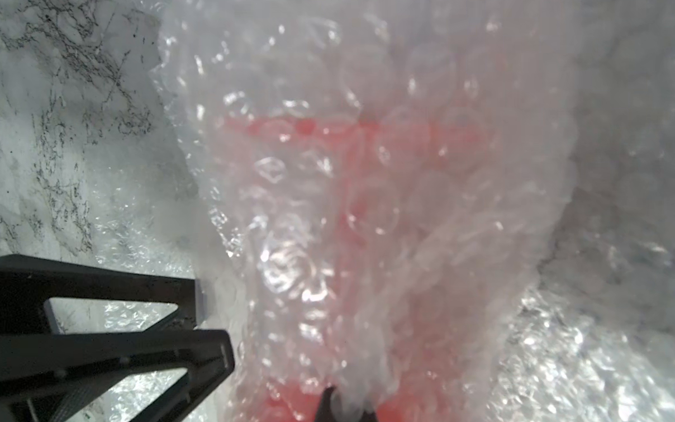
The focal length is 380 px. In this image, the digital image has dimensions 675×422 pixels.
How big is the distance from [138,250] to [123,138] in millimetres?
65

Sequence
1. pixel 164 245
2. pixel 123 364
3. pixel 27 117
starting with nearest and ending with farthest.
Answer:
1. pixel 123 364
2. pixel 164 245
3. pixel 27 117

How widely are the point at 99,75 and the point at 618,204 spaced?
274 millimetres

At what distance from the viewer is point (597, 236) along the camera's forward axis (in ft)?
0.37

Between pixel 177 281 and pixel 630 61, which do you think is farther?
pixel 177 281

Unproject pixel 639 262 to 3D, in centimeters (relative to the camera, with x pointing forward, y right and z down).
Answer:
(10.9, 8.9, 1.4)

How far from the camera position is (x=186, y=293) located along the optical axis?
0.665 feet

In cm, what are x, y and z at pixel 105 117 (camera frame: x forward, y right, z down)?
(23.7, -14.5, -5.5)

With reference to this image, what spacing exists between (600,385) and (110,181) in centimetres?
27.2

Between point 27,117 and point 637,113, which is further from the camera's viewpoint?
point 27,117

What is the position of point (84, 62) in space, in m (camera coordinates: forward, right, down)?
(0.241, -0.162, -0.088)

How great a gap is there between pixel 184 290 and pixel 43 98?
0.19 metres

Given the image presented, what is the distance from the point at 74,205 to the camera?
274mm

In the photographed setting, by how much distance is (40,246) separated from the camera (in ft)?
1.02

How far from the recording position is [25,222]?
322 mm

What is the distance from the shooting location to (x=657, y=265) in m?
0.11

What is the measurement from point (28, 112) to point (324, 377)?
32.1 centimetres

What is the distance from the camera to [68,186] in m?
0.28

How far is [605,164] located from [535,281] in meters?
0.04

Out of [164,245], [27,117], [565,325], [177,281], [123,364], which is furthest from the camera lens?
[27,117]

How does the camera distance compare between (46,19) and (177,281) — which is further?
(46,19)

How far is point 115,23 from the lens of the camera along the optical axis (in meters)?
0.22

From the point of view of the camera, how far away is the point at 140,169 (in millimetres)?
226
